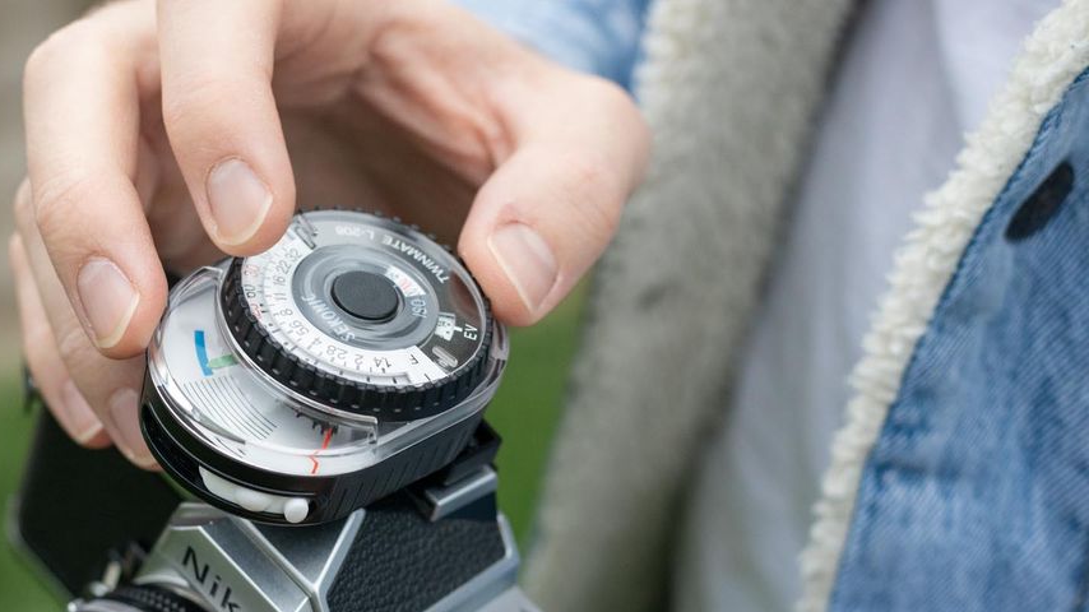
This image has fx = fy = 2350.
Query: How wide is the meter dial at <318, 370>, so I know how far to open the claw in inches? Number only.
Result: 1.7
Query: depth of the meter dial at <318, 370>
[inches] Number only.
Result: 14.1
